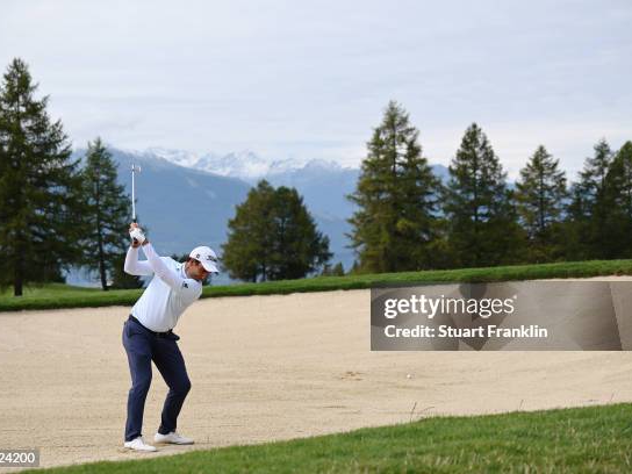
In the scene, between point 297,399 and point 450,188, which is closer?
point 297,399

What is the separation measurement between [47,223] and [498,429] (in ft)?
128

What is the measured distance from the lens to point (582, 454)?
7.37 meters

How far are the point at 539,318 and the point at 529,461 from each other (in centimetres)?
1198

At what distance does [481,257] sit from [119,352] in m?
45.2

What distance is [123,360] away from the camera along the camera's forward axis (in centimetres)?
1816

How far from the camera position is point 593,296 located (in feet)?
65.6

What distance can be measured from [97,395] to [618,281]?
40.1 feet

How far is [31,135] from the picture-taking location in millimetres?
44920

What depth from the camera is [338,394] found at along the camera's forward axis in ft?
45.9

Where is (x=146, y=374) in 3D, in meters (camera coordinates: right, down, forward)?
(-1.68, 1.37, 8.99)

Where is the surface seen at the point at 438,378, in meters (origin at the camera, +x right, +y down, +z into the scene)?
(2.15, 2.47, 15.87)

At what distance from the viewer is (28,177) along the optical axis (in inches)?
1752

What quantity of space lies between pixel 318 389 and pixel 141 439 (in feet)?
19.0

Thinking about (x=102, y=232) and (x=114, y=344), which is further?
(x=102, y=232)

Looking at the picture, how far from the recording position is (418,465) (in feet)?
23.0

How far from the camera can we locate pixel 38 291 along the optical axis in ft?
161

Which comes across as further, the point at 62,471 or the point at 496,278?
the point at 496,278

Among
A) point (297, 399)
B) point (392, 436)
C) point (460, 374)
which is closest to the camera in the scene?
point (392, 436)

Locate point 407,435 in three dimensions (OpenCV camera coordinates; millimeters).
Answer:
(864, 1878, 8587)

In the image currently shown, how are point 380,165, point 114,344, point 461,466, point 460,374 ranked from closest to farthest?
1. point 461,466
2. point 460,374
3. point 114,344
4. point 380,165

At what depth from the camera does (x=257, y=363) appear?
59.3 feet

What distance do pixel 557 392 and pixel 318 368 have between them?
496 cm
